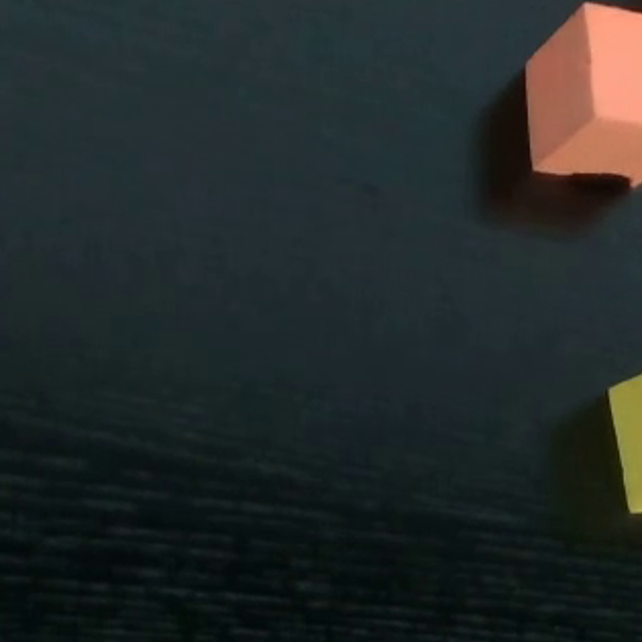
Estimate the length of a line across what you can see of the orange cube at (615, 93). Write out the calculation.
Actual span ≈ 4.7 cm
Edge pixels: (615, 9), (615, 174)
Span in the image = 174 − 9 = 165 px
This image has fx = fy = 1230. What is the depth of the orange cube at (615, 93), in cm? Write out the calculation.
Distance = focal length × actual span ÷ span in the image = 1230 × 4.7 ÷ 165 = 35.0 cm
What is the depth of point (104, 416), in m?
0.292
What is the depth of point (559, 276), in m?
0.358
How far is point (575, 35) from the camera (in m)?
0.347
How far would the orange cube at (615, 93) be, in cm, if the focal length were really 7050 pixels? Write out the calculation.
Distance = focal length × actual span ÷ span in the image = 7050 × 4.7 ÷ 165 = 200.8 cm
